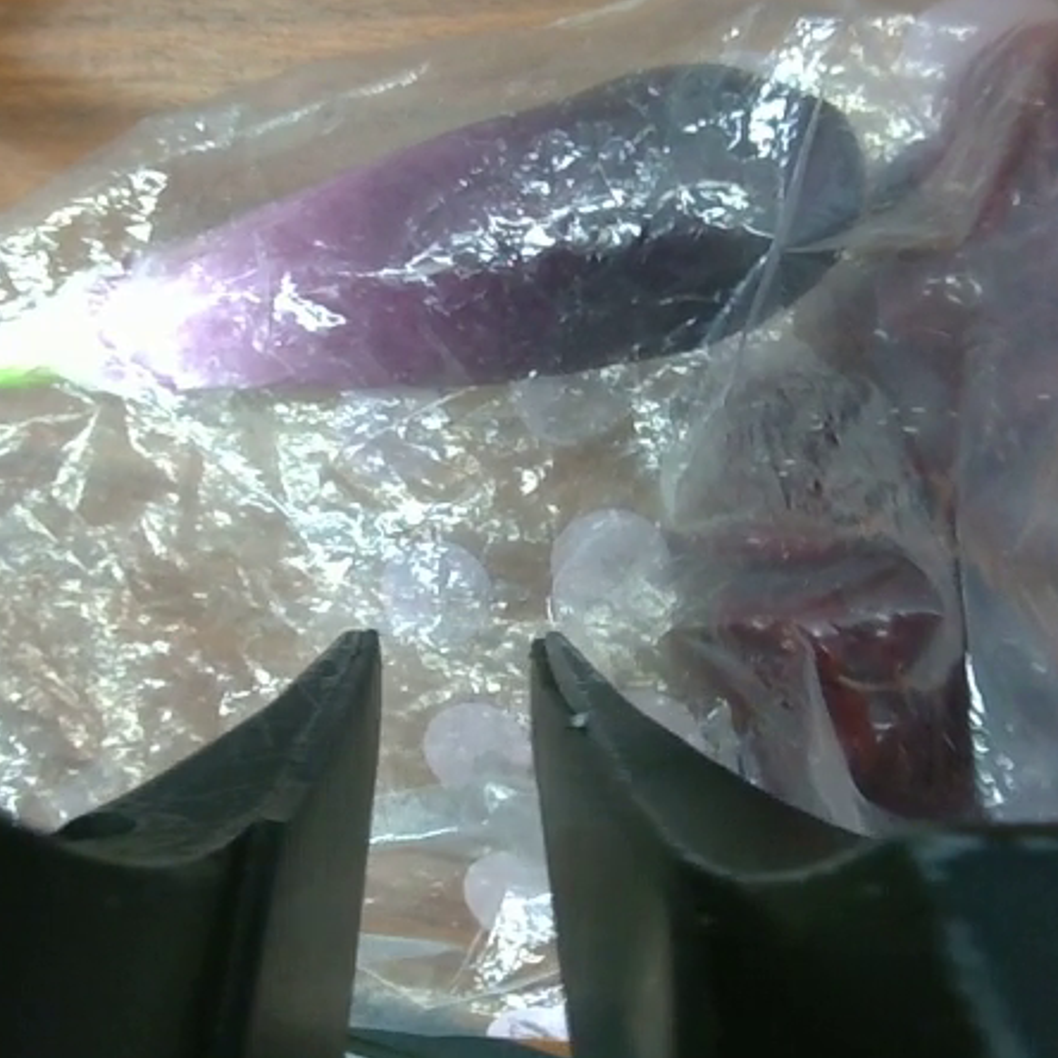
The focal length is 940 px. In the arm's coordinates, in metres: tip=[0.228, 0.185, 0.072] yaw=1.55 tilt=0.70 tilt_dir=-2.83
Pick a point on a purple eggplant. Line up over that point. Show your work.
Purple eggplant: at (635, 218)
Spot straight below the gripper: (527, 560)
Gap right in the image: about 0.026 m
Gap up in the image: about 0.066 m
Image right, in the arm's axes = (cos(yaw), sin(yaw)) = (cos(1.55), sin(1.55)) = (0.021, 1.000)
Image up, in the arm's axes = (-sin(yaw), cos(yaw)) = (-1.000, 0.021)
Move = gap right * image right + gap up * image up = 0.026 * (0.021, 1.000) + 0.066 * (-1.000, 0.021) = (-0.065, 0.027) m
Goal = tip + move = (0.228, 0.185) + (-0.065, 0.027) = (0.163, 0.212) m
Distance to move = sqrt((-0.065)^2 + 0.027^2) = 0.070 m
Lined up before moving (within 0.02 m)? 0.070 >= 0.02, so no
